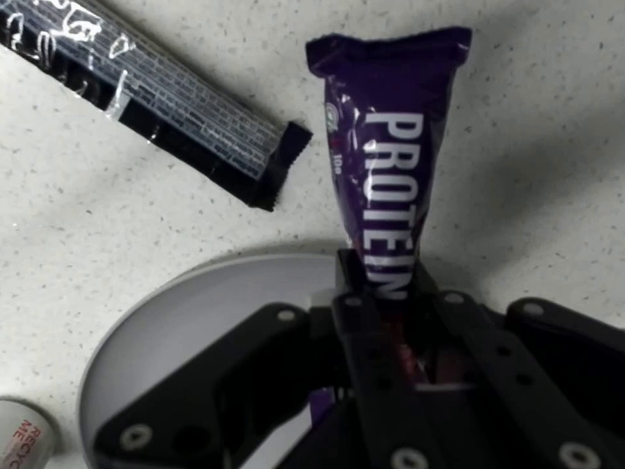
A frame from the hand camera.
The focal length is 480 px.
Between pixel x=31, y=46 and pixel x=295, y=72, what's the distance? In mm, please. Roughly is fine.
The distance is about 110mm.
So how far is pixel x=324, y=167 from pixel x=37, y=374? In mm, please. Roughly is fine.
216mm
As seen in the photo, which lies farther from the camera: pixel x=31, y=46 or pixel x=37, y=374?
I'd go with pixel x=37, y=374.
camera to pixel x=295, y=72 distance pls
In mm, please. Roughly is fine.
215mm from the camera.
